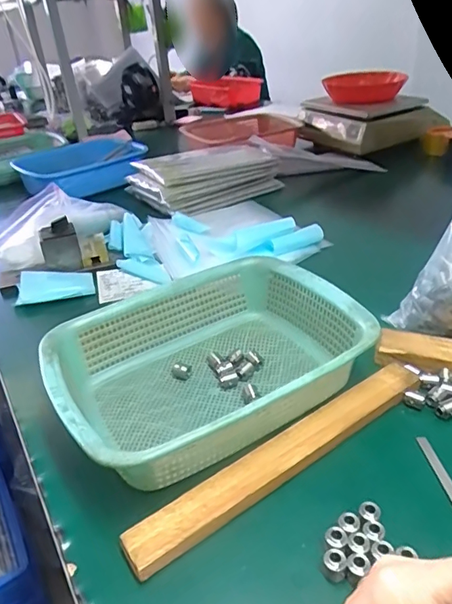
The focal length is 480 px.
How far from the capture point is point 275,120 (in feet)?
4.101

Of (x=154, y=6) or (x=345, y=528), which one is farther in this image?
(x=154, y=6)

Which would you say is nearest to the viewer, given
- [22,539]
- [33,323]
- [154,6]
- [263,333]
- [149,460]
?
[149,460]

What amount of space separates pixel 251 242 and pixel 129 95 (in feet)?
3.289

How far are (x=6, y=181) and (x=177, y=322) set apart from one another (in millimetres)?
735

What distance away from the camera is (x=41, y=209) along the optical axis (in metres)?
0.736

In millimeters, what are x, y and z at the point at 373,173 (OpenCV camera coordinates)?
(325, -283, 1052)

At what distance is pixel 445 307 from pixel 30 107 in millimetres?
1968

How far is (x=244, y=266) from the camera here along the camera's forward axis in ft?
1.865

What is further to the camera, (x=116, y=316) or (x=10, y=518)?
(x=10, y=518)

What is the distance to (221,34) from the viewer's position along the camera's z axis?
1932 mm

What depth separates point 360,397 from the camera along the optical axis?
45.8 cm

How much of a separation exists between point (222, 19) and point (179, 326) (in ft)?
5.684

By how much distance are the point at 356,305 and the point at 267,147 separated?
62.0 centimetres

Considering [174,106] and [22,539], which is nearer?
[22,539]

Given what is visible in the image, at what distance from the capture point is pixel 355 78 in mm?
1176

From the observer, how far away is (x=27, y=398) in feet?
2.390

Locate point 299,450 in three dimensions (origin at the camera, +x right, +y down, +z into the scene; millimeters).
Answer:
(64, 127, 411)

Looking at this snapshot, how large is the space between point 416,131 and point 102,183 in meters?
0.707

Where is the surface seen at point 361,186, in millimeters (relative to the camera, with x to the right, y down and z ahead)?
(311, -266, 1102)

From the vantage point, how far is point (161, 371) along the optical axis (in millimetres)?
524

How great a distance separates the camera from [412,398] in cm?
46.0

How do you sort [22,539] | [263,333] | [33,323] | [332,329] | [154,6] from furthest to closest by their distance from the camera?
[154,6]
[22,539]
[33,323]
[263,333]
[332,329]
